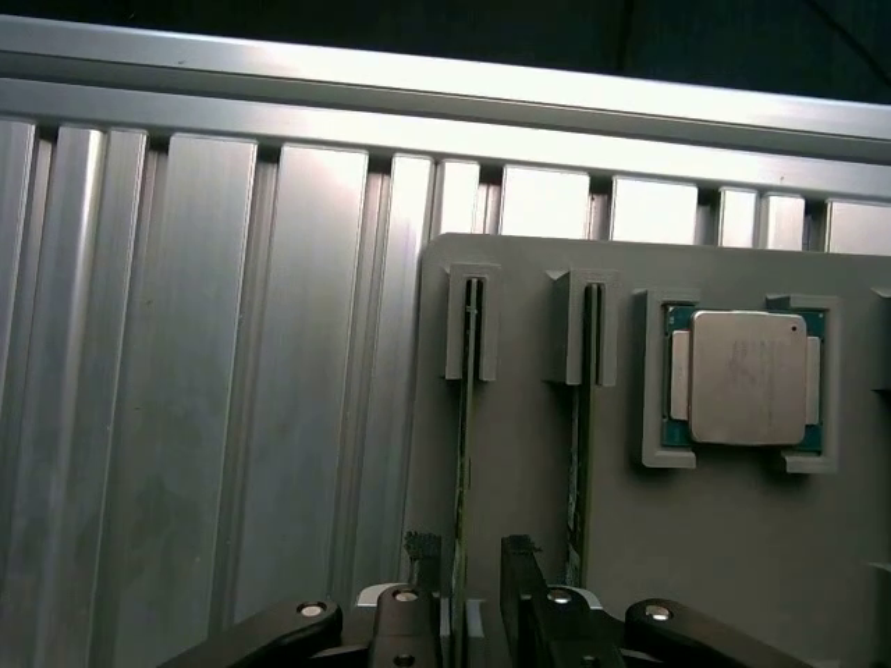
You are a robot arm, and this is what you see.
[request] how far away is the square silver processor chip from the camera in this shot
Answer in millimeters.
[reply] Roughly 174 millimeters.
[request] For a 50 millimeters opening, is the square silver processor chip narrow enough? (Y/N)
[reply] Y.
